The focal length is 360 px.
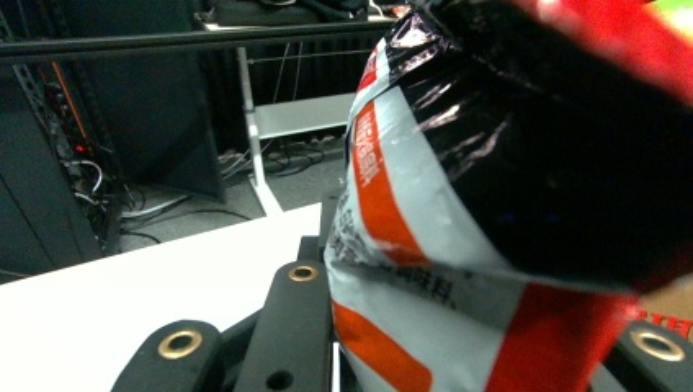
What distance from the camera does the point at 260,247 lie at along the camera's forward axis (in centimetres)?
34.3

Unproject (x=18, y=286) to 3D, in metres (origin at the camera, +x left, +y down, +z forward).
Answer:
(0.281, 0.078, 0.303)

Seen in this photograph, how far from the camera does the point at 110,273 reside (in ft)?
1.036

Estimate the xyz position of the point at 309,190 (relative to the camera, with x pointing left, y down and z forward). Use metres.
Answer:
(0.174, -0.029, 1.676)

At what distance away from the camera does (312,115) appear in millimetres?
1638

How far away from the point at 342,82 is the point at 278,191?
600mm

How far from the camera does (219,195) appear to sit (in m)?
1.388

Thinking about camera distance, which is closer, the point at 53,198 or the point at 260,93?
the point at 53,198

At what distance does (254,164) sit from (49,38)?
82.7 cm

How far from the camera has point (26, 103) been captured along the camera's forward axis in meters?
0.858

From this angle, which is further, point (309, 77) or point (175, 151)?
point (309, 77)

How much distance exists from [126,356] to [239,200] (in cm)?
144.1

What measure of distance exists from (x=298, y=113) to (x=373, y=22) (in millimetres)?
705

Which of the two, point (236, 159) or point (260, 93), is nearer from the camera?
point (260, 93)

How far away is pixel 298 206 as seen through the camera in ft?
5.133

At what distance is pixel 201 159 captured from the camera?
131.8 cm

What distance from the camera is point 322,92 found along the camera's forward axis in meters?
1.682
